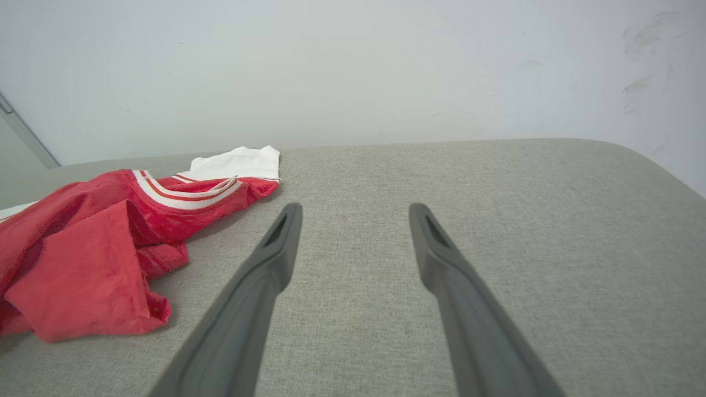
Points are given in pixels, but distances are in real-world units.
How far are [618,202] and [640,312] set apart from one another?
133 millimetres

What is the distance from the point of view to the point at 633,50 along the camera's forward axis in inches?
17.31

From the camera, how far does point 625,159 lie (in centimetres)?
33.5

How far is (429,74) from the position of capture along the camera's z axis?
0.498 metres

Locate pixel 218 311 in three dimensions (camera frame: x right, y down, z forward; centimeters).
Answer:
(-3.2, 2.8, 6.5)

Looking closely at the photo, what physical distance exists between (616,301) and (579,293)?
2.4 centimetres

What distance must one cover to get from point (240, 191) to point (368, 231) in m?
0.141

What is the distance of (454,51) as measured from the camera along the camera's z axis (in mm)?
471

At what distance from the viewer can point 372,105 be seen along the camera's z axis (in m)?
0.543

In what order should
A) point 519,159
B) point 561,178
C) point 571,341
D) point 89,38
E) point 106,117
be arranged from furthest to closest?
point 106,117 → point 89,38 → point 519,159 → point 561,178 → point 571,341

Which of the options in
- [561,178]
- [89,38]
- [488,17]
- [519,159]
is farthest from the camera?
[89,38]

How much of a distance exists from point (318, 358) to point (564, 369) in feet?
0.504

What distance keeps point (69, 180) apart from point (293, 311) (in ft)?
1.658

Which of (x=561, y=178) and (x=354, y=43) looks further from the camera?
(x=354, y=43)

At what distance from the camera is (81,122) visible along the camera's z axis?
2.089 feet

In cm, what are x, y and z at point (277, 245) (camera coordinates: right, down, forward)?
(-2.3, 1.6, 8.5)

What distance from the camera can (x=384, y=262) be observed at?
0.228 metres

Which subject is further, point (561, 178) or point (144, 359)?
point (561, 178)

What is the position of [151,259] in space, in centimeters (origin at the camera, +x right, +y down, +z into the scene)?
(-17.1, 5.5, 22.7)

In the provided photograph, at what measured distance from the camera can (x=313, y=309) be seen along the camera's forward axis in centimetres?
20.2

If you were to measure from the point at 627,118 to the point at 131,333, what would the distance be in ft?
2.686

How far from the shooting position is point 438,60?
0.483 metres
